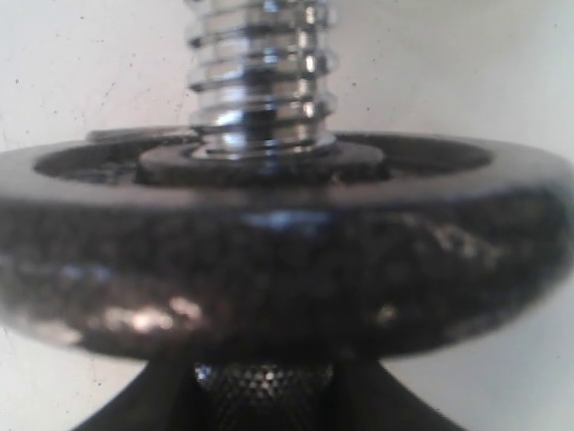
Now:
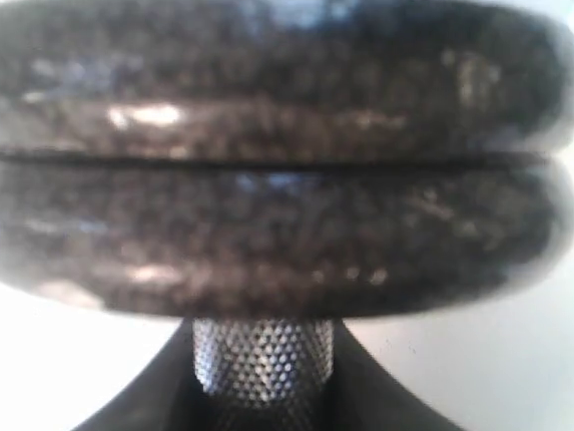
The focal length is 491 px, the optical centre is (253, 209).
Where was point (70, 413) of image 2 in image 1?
[15, 346]
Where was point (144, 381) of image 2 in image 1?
on the gripper
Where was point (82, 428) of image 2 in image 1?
on the gripper
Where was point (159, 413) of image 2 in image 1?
on the gripper
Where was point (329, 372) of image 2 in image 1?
on the gripper
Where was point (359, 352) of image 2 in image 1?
on the gripper
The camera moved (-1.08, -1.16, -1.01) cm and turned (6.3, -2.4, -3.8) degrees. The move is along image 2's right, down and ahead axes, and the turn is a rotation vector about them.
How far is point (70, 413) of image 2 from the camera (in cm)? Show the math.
Same point in image 1: (15, 346)
Lens distortion: small
Without the rotation = (15, 346) rotated by (-6.3, 2.4, 3.8) degrees = (22, 387)
Disparity in x = 22 - 70 = -48 px
Pixels from centre = 22 - 253 = -231 px
Depth = (focal length × move right - pixels from centre × move ahead) / disparity = (491 × (-1.08) - (-231) × (-1.01)) / (-48) = (-530.28 - 233.31) / (-48) = -763.59 / (-48) = 15.9 cm
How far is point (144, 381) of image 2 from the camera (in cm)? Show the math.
Same point in image 1: it moves with the camera, so can't triangulate
Depth ≈ 8.2 cm
